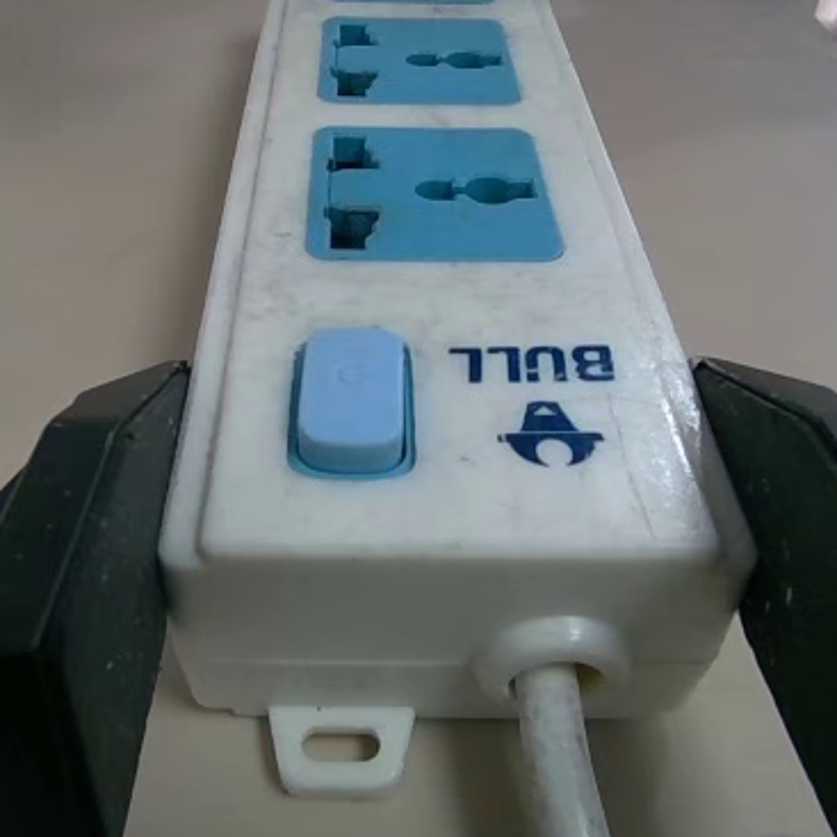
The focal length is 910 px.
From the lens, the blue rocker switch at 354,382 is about 9.1 centimeters away.
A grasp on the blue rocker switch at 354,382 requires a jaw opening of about 1.1 centimeters.
